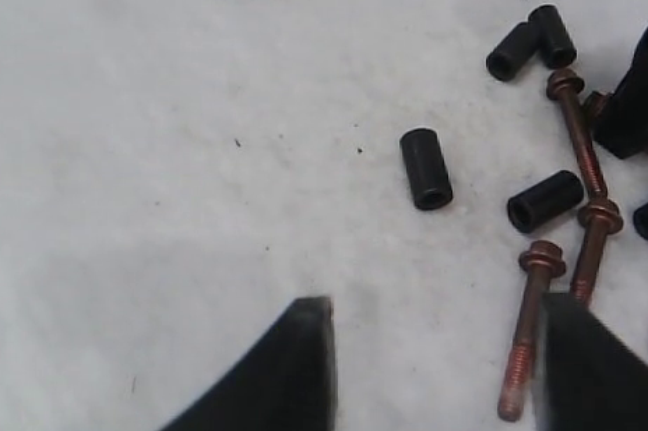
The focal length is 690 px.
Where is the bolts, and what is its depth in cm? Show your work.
Location: (527, 308)
Edge pixels: (519, 419), (546, 241)
Span in the image = √((546 - 519)² + (419 - 241)²) = 180 px
Real span ≈ 7.0 cm
Distance = focal length · real span / span in the image = 690 · 7.0 / 180 = 26.8 cm
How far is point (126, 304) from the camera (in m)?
0.242
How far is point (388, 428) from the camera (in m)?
0.239
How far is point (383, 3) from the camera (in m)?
0.372
